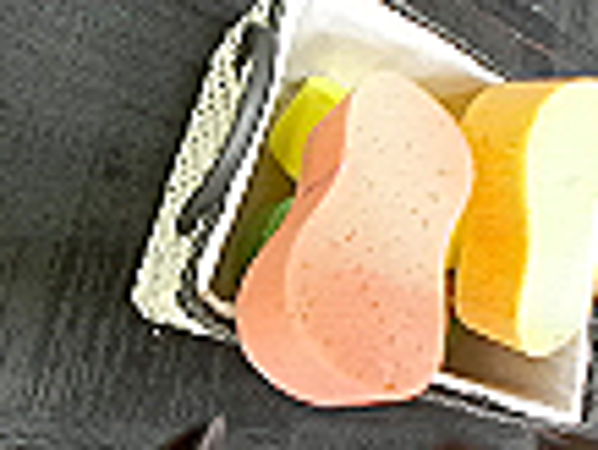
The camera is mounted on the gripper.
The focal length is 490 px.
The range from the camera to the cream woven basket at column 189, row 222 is 316 mm.
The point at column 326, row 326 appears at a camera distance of 257 mm.
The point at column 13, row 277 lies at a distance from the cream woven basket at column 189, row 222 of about 192 mm.
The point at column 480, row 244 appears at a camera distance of 424 mm.
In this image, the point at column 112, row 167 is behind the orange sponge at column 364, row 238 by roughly 153 mm.
